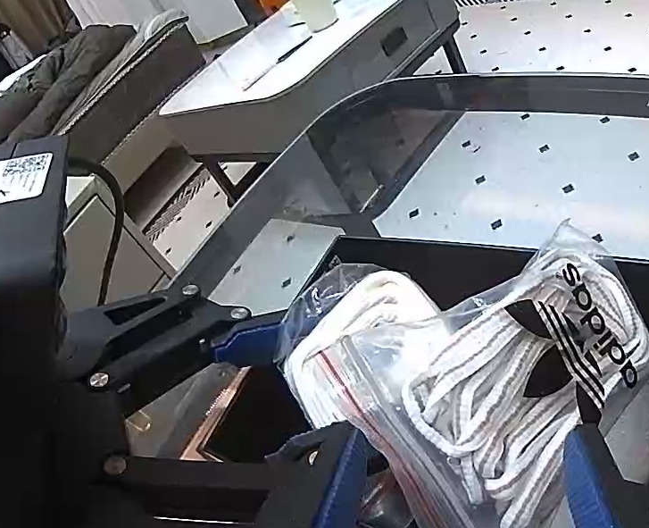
Depth to the point at (561, 80), please.
a) 40.9 cm
b) 105.5 cm
c) 25.5 cm
d) 65.7 cm
-> a
How far back from the lens is the point at (615, 484)?
a) 34.8 cm
b) 17.0 cm
c) 8.3 cm
d) 71.5 cm
-> c
Is the point at (346, 115) further away from the camera than the point at (454, 426)?
a) Yes
b) No
-> a
What's the z-distance of the point at (134, 191) from the camera?
a) 50.4 cm
b) 360.9 cm
c) 97.2 cm
d) 187.3 cm
-> d
What's the range from the camera to the point at (223, 123)?
a) 252.4 cm
b) 115.3 cm
-> b
Could you tell me how far apart the point at (223, 123) and the point at (346, 115) really are?
a) 40.4 cm
b) 65.4 cm
-> b
